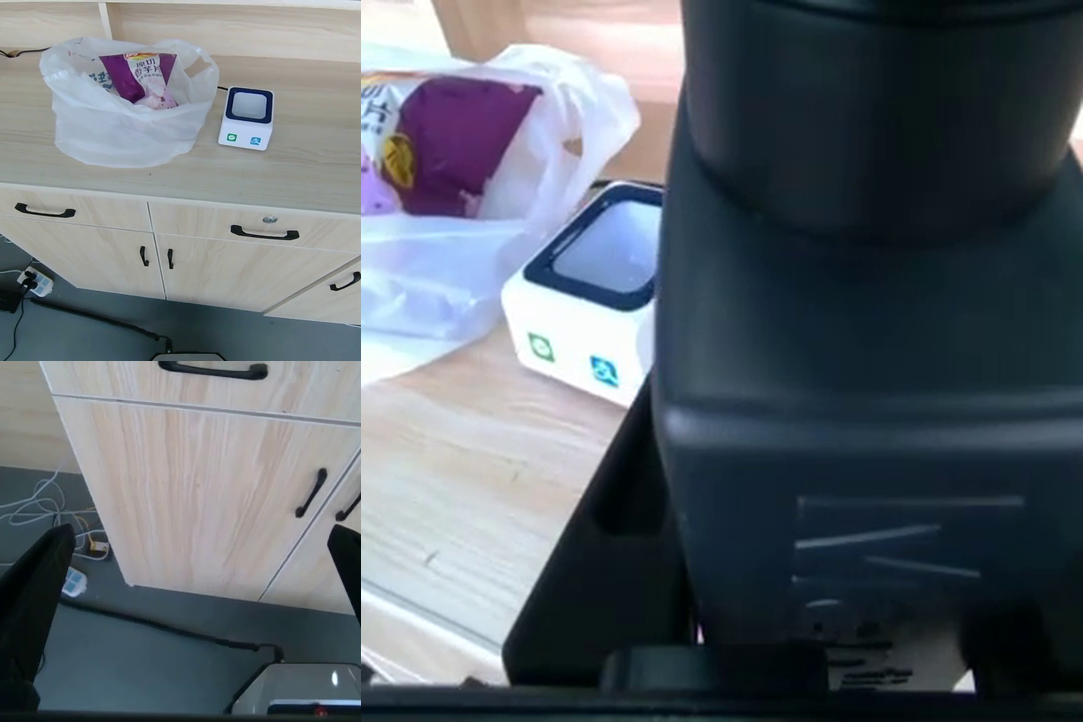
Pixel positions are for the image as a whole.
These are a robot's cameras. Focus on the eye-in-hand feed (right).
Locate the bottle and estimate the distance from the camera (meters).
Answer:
[905,344], 0.052 meters

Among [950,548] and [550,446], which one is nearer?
[950,548]

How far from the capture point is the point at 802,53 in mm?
47

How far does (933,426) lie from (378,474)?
354mm

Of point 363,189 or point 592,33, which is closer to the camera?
point 363,189

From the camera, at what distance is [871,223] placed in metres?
0.06

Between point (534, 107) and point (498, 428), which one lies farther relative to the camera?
point (534, 107)

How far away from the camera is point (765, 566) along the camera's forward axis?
66 mm

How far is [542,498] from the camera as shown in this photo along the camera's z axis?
1.035ft

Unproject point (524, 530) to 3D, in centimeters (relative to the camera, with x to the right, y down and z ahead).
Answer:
(-8.9, 7.7, 30.4)

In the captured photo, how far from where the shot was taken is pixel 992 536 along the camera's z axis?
60 mm

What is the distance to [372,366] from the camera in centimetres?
38.2

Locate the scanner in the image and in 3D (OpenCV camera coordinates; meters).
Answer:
[592,291], at (-0.065, -0.034, 0.333)

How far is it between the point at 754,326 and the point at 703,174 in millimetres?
18

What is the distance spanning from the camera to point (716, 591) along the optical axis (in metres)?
0.07

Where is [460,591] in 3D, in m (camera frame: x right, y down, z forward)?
(-0.110, 0.097, 0.284)

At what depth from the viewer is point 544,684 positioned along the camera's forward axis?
0.07 metres

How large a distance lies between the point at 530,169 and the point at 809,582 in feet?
1.58
